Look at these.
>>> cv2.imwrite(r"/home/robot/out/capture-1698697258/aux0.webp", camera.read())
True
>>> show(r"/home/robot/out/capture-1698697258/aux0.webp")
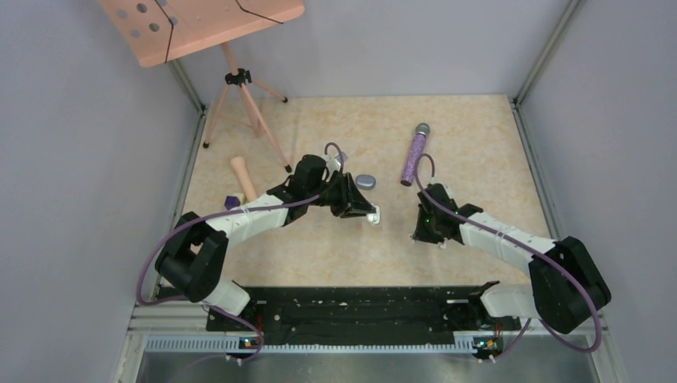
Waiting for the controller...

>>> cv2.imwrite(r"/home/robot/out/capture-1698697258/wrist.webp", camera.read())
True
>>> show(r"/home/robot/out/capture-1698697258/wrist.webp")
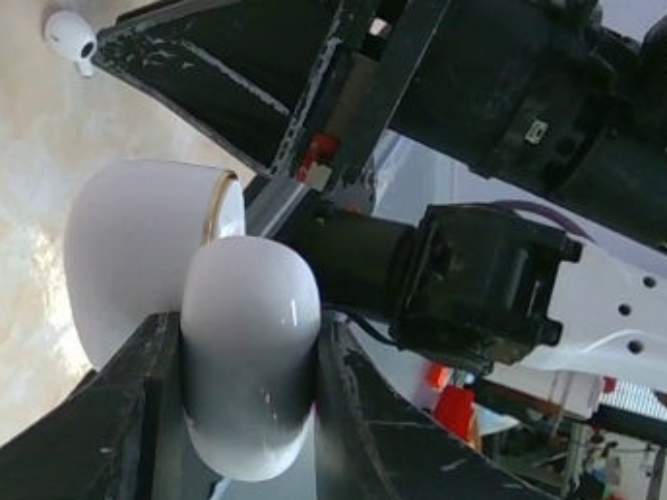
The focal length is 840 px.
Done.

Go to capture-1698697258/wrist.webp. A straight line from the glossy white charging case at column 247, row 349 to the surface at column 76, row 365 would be 24 cm long.
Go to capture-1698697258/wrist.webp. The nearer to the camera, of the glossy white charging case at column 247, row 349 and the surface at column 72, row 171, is the glossy white charging case at column 247, row 349.
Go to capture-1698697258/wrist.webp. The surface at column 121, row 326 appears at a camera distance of 14 cm.
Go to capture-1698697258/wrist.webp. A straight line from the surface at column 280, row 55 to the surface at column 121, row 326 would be 14 cm long.
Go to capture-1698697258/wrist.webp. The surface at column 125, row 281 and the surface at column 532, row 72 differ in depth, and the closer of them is the surface at column 125, row 281.
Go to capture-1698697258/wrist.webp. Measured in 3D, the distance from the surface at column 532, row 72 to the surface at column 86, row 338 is 16 cm.
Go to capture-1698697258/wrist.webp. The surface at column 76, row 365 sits 34 cm from the camera.
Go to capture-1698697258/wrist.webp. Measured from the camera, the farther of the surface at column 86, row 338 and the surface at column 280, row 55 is the surface at column 280, row 55.
